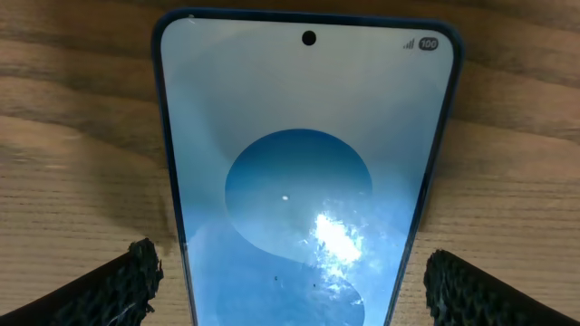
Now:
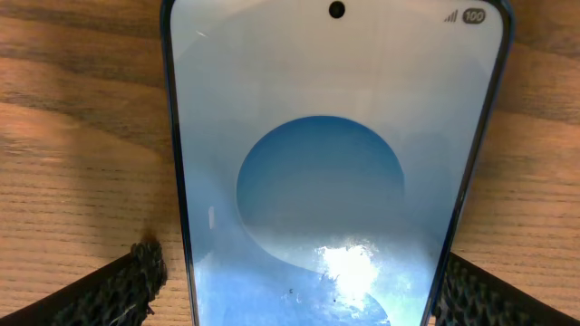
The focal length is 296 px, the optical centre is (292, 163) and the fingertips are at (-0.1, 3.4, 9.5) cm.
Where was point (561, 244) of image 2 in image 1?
[511, 233]
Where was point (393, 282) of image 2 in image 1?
[365, 269]
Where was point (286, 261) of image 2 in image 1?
[271, 253]
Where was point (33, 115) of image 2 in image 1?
[37, 127]
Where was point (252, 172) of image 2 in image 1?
[239, 176]
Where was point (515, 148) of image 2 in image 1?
[470, 151]
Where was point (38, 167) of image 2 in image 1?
[43, 173]
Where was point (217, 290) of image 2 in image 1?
[211, 277]
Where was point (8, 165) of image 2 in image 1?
[15, 172]
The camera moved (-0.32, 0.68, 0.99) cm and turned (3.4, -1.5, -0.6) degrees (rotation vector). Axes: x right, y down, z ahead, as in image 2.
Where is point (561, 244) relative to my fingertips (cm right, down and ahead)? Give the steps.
Match in image 1: (511, 233)
Lens distortion: small
With the camera's turn undone = (511, 233) rotated by (-3.4, 1.5, 0.6) degrees = (526, 256)
Parallax in x = 526 - 561 = -35 px
Pixels from centre = 526 - 292 = 234 px
Depth = (focal length * move right - pixels from centre * move ahead) / parallax = (296 * (-0.32) - 234 * 0.99) / (-35) = (-94.72 - 231.66) / (-35) = -326.38 / (-35) = 9.3 cm
Right of the camera = (x - centre x) * depth / focal length = (561 - 292) * 9.3 / 296 = 8.5 cm
Down from the camera = (y - centre y) * depth / focal length = (244 - 163) * 9.3 / 296 = 2.5 cm
Offset = (right, down, depth) - fingertips = (8.5, 2.5, 9.3) - (-0.1, 3.4, 9.5) = (8.6, -0.9, -0.2) cm
Between the fingers? no
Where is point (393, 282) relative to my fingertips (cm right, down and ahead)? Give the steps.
Match in image 1: (365, 269)
Lens distortion: small
With the camera's turn undone = (365, 269) rotated by (-3.4, 1.5, 0.6) degrees = (374, 291)
Parallax in x = 374 - 393 = -19 px
Pixels from centre = 374 - 292 = 82 px
Depth = (focal length * move right - pixels from centre * move ahead) / parallax = (296 * (-0.32) - 82 * 0.99) / (-19) = (-94.72 - 81.18) / (-19) = -175.9 / (-19) = 9.3 cm
Right of the camera = (x - centre x) * depth / focal length = (393 - 292) * 9.3 / 296 = 3.2 cm
Down from the camera = (y - centre y) * depth / focal length = (282 - 163) * 9.3 / 296 = 3.7 cm
Offset = (right, down, depth) - fingertips = (3.2, 3.7, 9.3) - (-0.1, 3.4, 9.5) = (3.3, 0.3, -0.2) cm
Between the fingers? maybe
